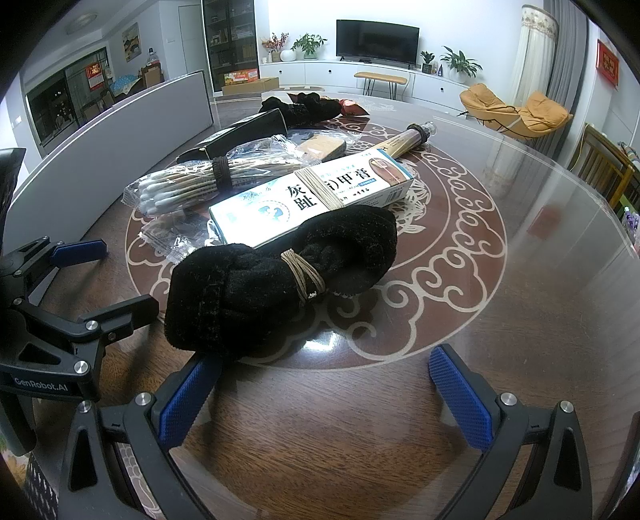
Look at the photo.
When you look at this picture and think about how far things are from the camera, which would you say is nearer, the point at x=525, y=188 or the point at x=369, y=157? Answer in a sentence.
Of the point at x=525, y=188 and the point at x=369, y=157, the shallower in depth is the point at x=369, y=157.
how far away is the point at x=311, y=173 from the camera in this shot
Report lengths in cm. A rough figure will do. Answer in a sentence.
From the viewpoint of this photo, the point at x=311, y=173 is 15 cm away.
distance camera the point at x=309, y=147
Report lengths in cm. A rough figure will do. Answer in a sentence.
The distance from the camera to the point at x=309, y=147 is 21 cm.
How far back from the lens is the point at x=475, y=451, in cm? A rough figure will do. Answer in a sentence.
The photo places the point at x=475, y=451 at a depth of 8 cm.
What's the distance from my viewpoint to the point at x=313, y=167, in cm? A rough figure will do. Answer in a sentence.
The range from the camera to the point at x=313, y=167 is 15 cm.
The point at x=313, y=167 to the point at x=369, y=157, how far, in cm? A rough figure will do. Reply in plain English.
Straight-line distance, the point at x=313, y=167 to the point at x=369, y=157: 5 cm.
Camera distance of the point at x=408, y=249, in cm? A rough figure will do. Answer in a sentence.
Relative to the camera, the point at x=408, y=249 sits at a depth of 15 cm.
